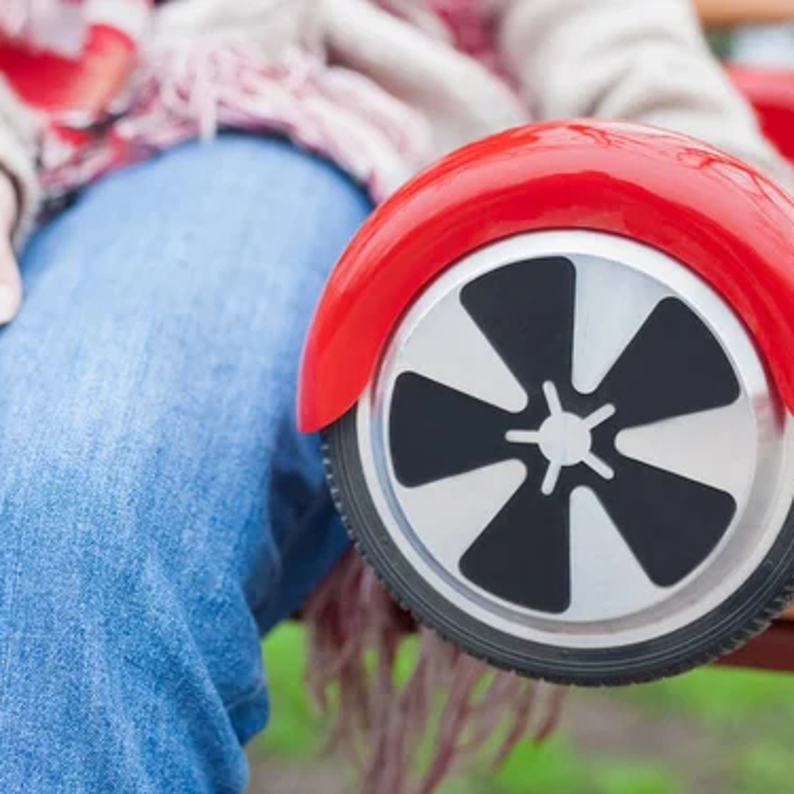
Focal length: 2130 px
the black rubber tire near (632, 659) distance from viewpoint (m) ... 0.696
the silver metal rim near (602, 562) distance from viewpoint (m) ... 0.690
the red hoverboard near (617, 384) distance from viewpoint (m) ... 0.674
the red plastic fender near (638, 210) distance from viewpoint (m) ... 0.662
